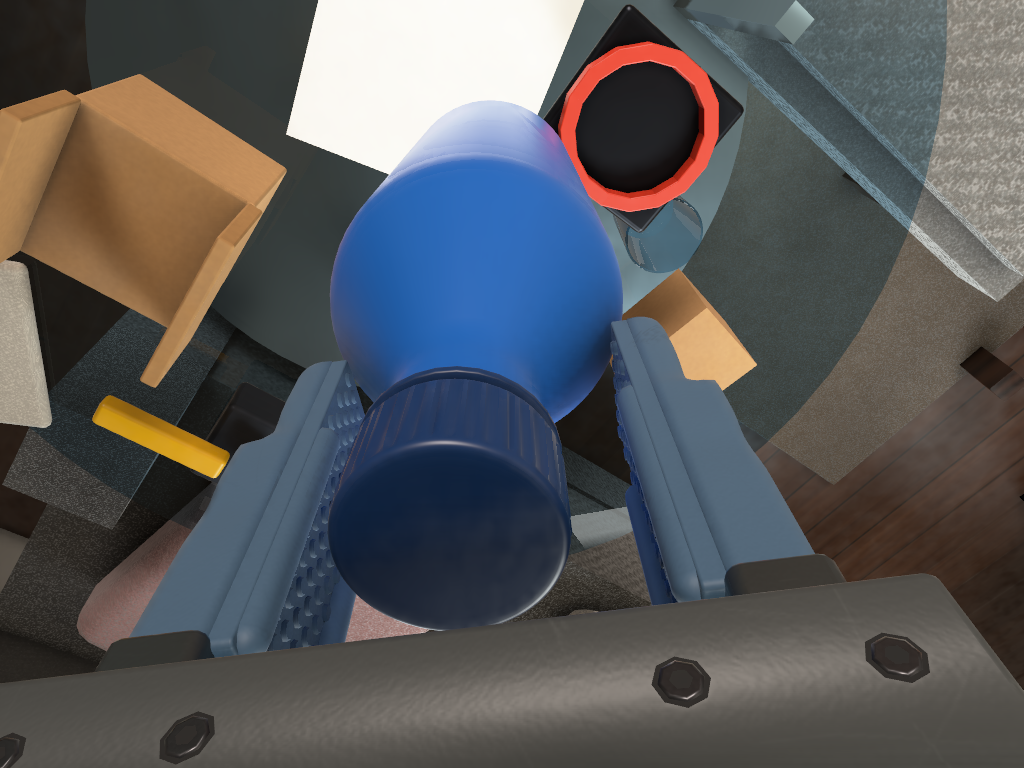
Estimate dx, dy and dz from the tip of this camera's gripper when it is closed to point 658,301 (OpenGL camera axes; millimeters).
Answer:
(144, 81, -500)

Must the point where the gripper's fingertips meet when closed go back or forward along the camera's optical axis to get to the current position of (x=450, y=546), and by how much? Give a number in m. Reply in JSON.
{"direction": "back", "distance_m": 0.070}

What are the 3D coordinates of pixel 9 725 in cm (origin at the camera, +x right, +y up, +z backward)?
(-4.7, -3.2, -6.5)

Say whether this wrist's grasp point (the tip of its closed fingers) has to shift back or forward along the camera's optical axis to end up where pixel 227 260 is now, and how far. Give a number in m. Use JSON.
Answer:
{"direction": "forward", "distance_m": 0.294}

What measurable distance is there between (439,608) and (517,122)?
0.16 meters

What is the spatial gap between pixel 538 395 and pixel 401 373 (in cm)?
2.3

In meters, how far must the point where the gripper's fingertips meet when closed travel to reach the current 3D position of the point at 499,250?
0.04

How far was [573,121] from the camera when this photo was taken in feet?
1.49

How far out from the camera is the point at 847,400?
1642mm

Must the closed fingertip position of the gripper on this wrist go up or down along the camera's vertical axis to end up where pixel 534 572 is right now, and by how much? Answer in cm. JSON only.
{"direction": "down", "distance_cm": 2.1}

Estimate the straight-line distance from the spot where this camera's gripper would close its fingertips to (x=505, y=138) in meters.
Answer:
0.07

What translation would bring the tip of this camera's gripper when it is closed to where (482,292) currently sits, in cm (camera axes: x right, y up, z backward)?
(0.0, 1.8, 3.7)

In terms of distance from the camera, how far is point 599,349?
5.55 inches

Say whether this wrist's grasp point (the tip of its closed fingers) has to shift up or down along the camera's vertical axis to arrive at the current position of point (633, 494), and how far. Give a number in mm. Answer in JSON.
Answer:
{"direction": "down", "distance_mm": 18}

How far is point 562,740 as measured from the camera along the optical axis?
5.5 cm

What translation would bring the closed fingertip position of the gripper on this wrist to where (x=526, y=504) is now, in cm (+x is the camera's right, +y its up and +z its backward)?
(0.7, -1.2, 7.3)

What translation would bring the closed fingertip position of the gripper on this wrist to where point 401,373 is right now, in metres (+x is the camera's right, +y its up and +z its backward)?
(-0.013, 0.004, 0.043)

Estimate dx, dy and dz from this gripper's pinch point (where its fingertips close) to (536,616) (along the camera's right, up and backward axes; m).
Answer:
(0.054, -0.458, -1.213)

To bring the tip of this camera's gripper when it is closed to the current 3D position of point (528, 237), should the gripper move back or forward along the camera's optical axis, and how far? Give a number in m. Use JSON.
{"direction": "back", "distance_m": 0.026}
